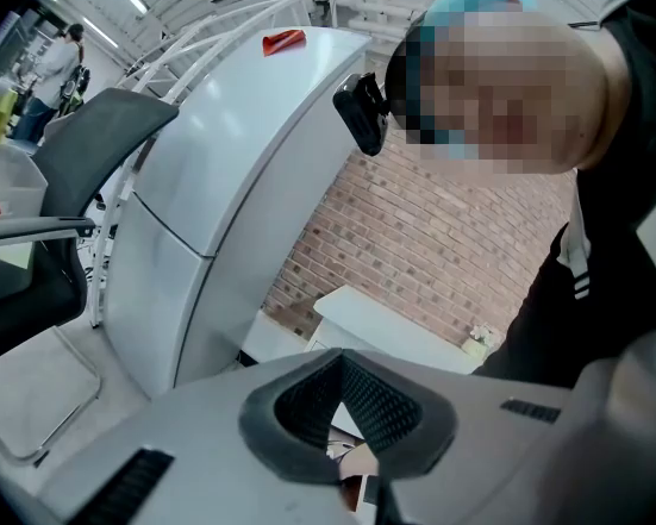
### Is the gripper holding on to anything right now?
No, the gripper doesn't appear to be holding anything.

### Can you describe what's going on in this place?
This is a tilted view of a bright indoor workspace, with a person in dark clothing leaning in at the upper right. A tall, pale, glossy cabinet or fridge stands near a black office chair on the left. Another person is in the background at the upper left.

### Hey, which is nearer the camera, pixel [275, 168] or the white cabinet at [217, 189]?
the white cabinet at [217, 189]

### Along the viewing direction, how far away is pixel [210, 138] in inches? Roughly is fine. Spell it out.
fifteen inches

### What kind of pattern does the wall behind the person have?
A brick pattern

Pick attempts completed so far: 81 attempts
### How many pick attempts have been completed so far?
81 attempts

